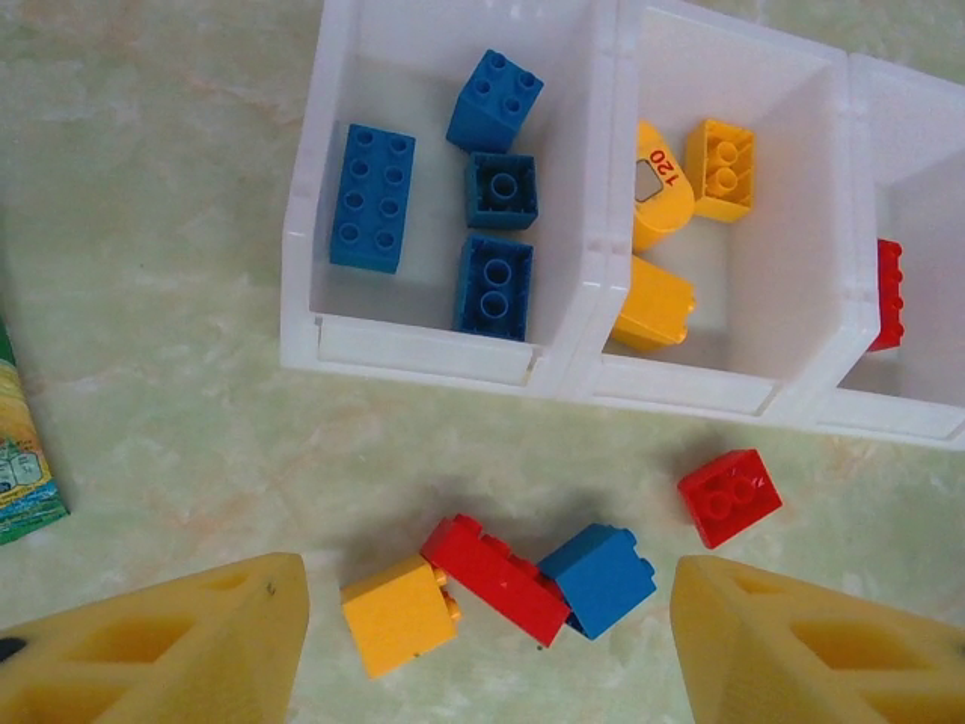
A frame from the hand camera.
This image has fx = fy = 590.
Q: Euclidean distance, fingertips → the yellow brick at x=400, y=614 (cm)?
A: 16.3
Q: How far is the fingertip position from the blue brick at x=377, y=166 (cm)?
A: 22.5
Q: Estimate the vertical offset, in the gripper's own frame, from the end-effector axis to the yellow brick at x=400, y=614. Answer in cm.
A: down 13.2
